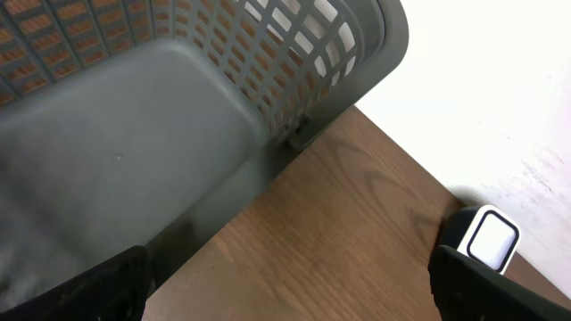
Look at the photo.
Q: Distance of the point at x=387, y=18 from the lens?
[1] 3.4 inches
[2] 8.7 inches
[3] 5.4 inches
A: [2]
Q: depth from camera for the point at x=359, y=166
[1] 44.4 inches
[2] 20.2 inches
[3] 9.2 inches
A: [2]
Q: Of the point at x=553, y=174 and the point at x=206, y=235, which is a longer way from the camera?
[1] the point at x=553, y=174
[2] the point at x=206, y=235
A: [1]
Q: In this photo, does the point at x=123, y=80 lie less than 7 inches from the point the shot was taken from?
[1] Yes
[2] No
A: [2]
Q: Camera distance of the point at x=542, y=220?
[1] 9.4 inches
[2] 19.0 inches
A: [2]
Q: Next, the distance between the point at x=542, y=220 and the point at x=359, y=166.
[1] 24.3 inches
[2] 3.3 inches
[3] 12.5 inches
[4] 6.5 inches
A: [3]
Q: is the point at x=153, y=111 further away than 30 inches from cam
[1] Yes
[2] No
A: [2]
